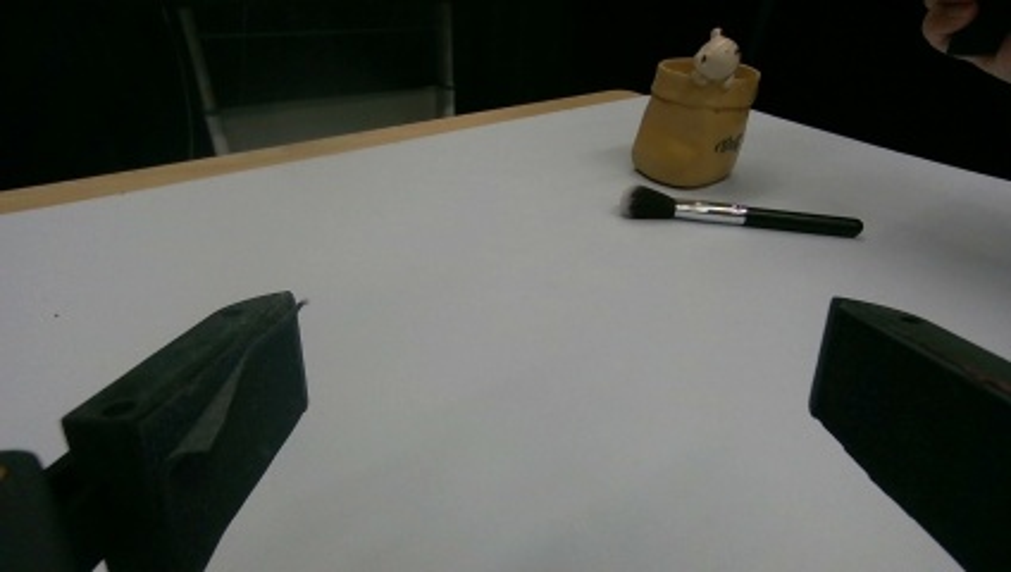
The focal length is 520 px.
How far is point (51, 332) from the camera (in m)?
0.225
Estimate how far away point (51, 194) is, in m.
0.375
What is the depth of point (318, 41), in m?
1.550
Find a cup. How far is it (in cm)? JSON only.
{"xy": [695, 125], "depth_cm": 35.4}
